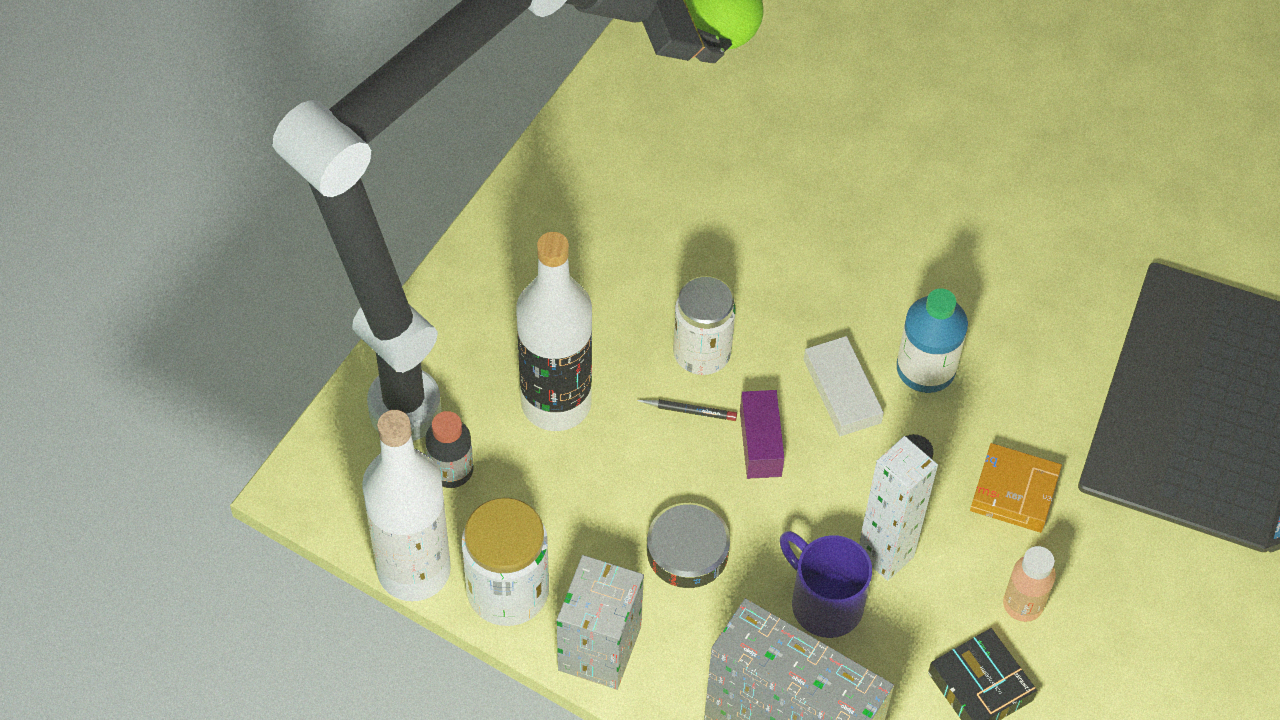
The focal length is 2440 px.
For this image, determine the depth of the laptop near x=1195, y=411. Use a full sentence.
The depth of the laptop near x=1195, y=411 is 2.6m.

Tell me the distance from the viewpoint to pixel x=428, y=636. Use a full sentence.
From the lens, pixel x=428, y=636 is about 3.2m away.

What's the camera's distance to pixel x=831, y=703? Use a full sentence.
From the look of it, pixel x=831, y=703 is 2.2m from the camera.

